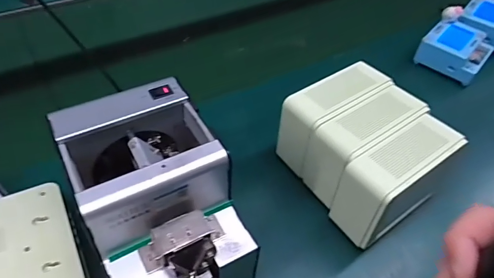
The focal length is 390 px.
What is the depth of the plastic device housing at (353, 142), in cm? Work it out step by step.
Opposite edges: (399, 87), (306, 185)
True size ≈ 16.0 cm
Size in the image = √((399 - 306)² + (185 - 87)²) = 135 px
Distance from the camera = focal length · true size / size in the image = 390 · 16.0 / 135 = 46.2 cm
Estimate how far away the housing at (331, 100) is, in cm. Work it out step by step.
Opposite edges: (365, 62), (278, 155)
True size ≈ 16.1 cm
Size in the image = √((365 - 278)² + (155 - 62)²) = 127 px
Distance from the camera = focal length · true size / size in the image = 390 · 16.1 / 127 = 49.4 cm
